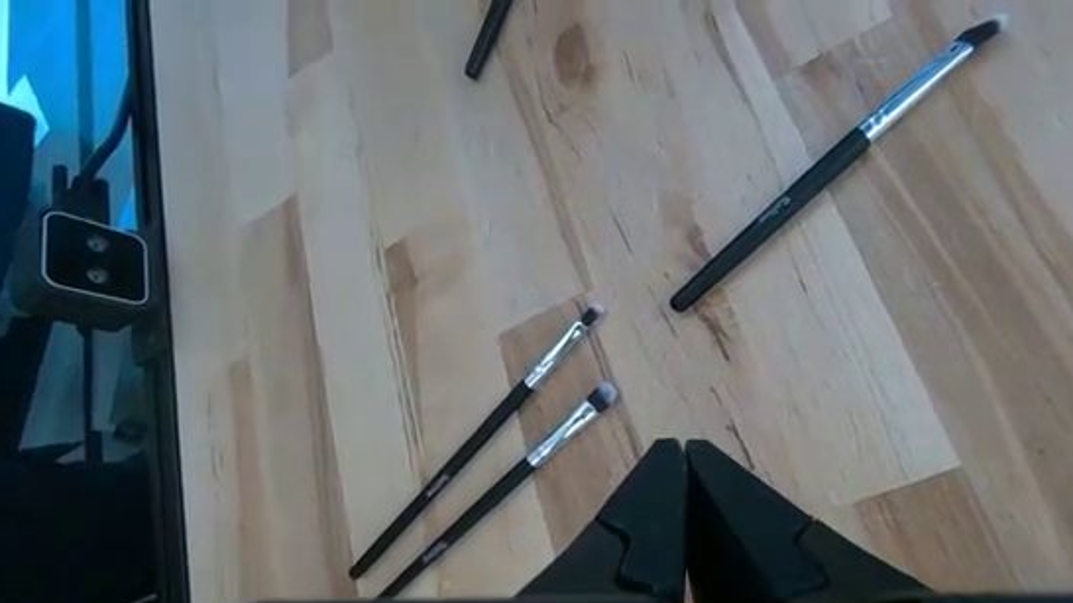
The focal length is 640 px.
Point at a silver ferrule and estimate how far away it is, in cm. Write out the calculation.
Position in the image: (940, 67)
Edges: (864, 135), (965, 44)
Apparent size = sqrt((965 - 864)^2 + (135 - 44)^2) = 136 px
True size ≈ 4.1 cm
Distance from the camera = focal length * true size / apparent size = 640 * 4.1 / 136 = 19.3 cm
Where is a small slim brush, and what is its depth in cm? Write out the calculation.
Position in the image: (521, 393)
Edges: (351, 577), (600, 307)
Apparent size = sqrt((600 - 351)^2 + (577 - 307)^2) = 367 px
True size ≈ 14.4 cm
Distance from the camera = focal length * true size / apparent size = 640 * 14.4 / 367 = 25.1 cm
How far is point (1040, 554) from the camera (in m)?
0.166
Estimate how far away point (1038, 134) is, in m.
0.189
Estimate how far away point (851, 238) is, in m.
0.203
